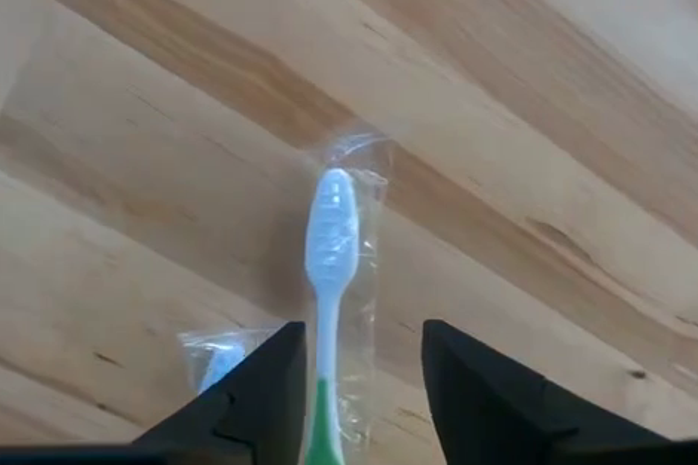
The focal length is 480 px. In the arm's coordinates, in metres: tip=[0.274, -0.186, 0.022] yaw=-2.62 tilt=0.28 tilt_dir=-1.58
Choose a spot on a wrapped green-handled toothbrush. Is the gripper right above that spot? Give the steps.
Wrapped green-handled toothbrush: pixel (328, 285)
Where the gripper would land: (349, 308)
Error right in the image ≈ -0.009 m
Error up in the image ≈ 0.011 m
Image right, in the arm's axes = (cos(yaw), sin(yaw)) = (cos(-2.62), sin(-2.62)) = (-0.867, -0.498)
Image up, in the arm's axes = (-sin(yaw), cos(yaw)) = (0.498, -0.867)
Move = error right × image right + error up × image up = -0.009 × (-0.867, -0.498) + 0.011 × (0.498, -0.867) = (0.013, -0.005) m
New position = tip + move = (0.274, -0.186) + (0.013, -0.005) = (0.287, -0.191) m
Distance to move = √(0.013² + (-0.005)²) = 0.014 m
Lined up (within 0.02 m)? 0.014 < 0.02, so yes
